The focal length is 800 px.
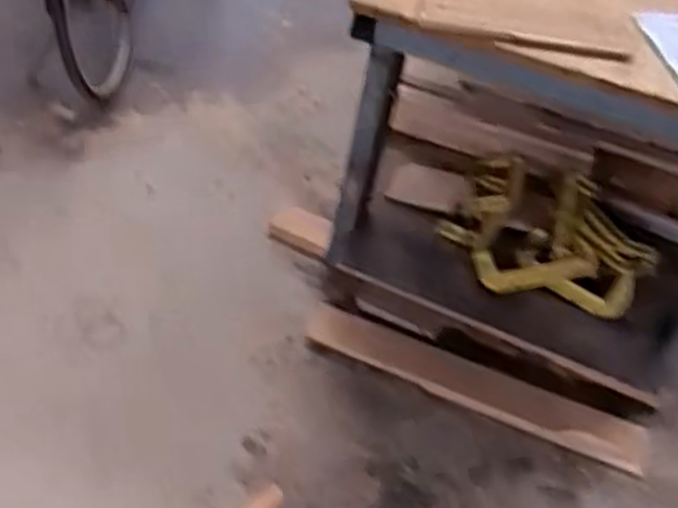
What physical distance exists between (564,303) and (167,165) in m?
0.994

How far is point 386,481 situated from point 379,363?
0.267 meters

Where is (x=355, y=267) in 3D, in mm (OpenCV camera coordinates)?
(34, 30, 1836)

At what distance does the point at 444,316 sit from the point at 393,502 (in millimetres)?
418

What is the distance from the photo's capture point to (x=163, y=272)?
6.057 feet

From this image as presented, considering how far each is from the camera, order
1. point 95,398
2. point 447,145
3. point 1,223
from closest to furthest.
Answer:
point 95,398 < point 1,223 < point 447,145

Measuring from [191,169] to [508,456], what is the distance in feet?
3.264

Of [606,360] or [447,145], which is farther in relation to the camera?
[447,145]

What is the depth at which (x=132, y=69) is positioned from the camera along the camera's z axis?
227.9 centimetres

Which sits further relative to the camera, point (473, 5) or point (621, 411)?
point (621, 411)

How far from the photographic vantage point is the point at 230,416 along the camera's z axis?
163.7 centimetres

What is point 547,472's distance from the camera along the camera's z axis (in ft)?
5.389

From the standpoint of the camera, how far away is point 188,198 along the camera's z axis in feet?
6.440

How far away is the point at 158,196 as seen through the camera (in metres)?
1.961

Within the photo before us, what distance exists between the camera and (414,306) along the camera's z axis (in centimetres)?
179.0

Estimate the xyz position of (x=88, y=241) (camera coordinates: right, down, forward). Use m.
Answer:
(-0.596, -0.029, 1.859)

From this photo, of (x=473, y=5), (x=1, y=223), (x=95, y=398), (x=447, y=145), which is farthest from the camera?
(x=447, y=145)

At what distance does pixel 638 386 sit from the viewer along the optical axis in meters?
1.746

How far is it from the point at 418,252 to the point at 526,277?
9.54 inches

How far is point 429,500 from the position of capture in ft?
5.142

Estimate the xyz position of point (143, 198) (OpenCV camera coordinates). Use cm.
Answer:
(-48.9, -13.7, 195.3)

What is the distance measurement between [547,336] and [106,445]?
37.02 inches

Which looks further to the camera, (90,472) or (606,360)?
(606,360)
